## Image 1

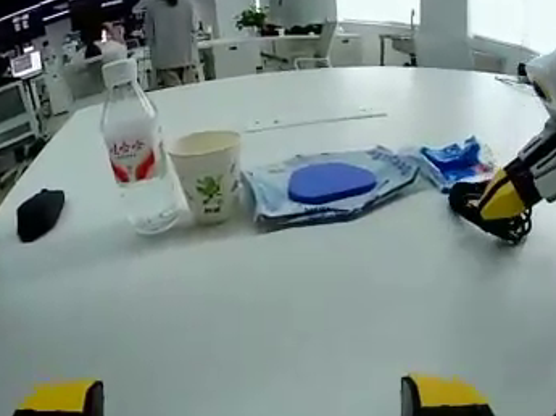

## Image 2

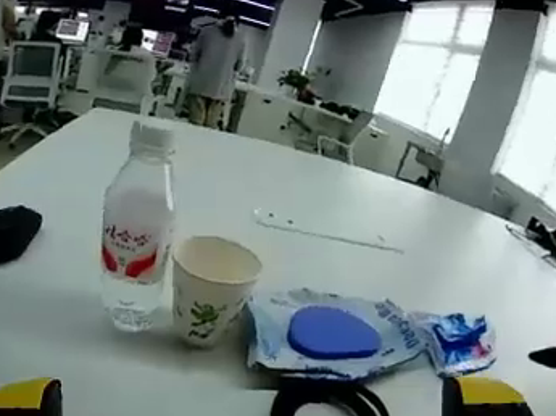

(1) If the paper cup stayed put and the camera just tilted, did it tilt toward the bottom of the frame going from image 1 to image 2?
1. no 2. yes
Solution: 1
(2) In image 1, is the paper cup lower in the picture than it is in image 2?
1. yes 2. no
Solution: 2
